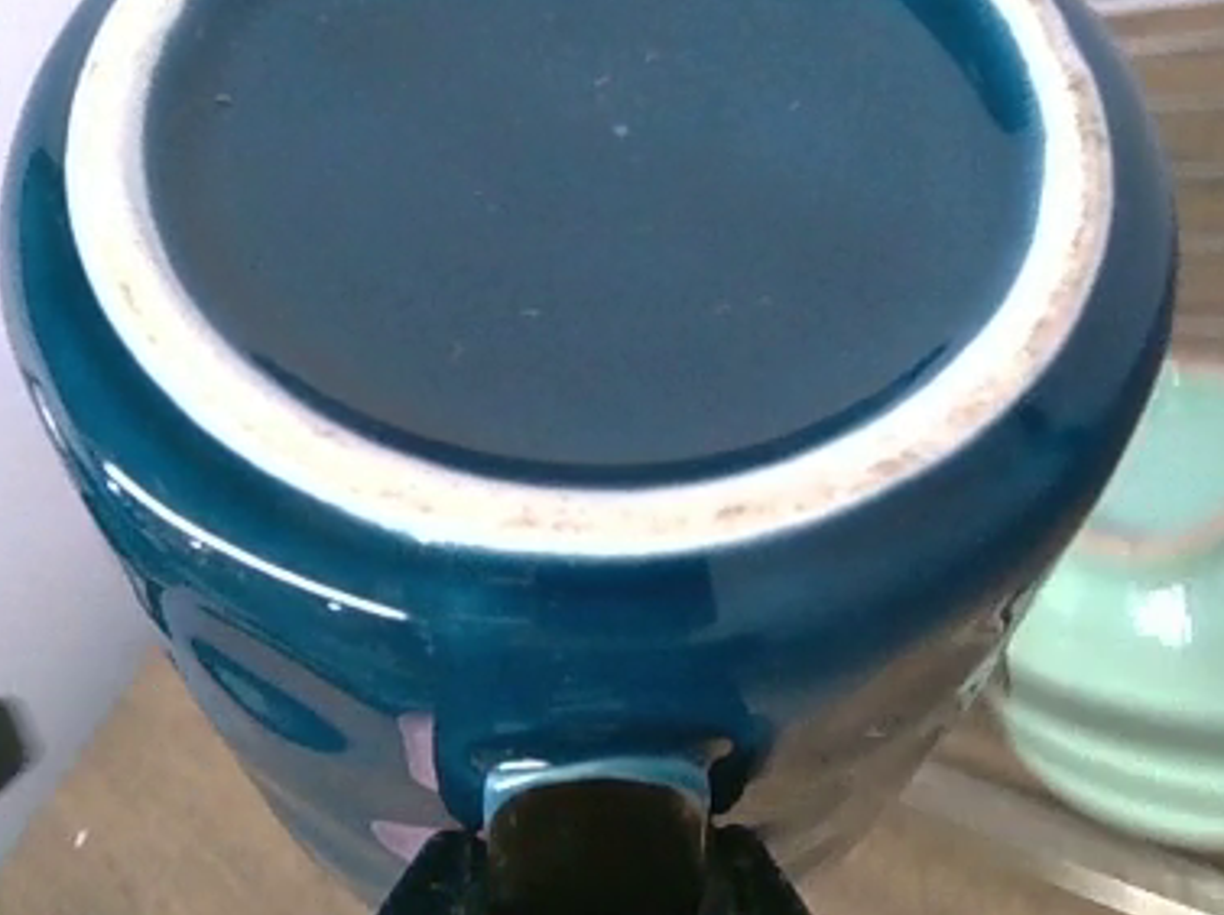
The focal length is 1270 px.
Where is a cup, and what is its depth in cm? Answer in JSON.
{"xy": [592, 225], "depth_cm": 8.3}
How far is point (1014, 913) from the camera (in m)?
0.32
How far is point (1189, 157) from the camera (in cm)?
42.5
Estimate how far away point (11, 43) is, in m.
0.64
